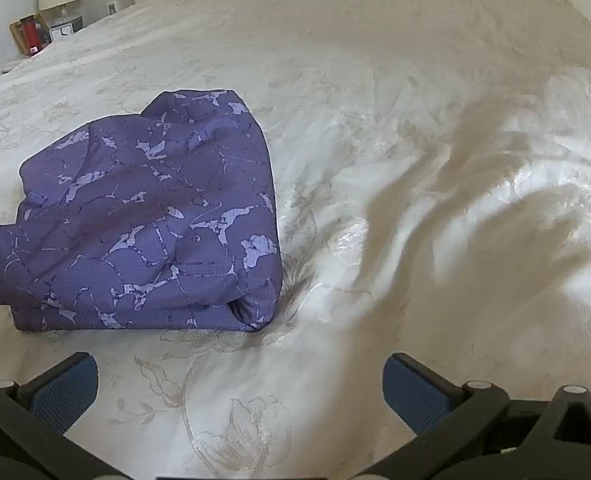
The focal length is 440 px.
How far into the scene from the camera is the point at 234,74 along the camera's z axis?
25.46 inches

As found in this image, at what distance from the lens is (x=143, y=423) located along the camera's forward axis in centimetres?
20.5

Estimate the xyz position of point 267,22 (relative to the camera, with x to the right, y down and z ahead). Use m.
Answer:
(-0.051, -0.474, 0.875)

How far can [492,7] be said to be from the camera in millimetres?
792

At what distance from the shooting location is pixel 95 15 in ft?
5.21

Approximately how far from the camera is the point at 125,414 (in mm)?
209

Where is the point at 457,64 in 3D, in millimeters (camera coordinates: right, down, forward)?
(230, -244, 552)

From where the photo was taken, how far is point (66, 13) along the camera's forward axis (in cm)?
149.0

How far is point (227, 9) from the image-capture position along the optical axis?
3.365 ft

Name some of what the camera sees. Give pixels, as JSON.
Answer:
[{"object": "cream floral bedspread", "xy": [356, 45]}]

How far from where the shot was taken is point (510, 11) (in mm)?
769
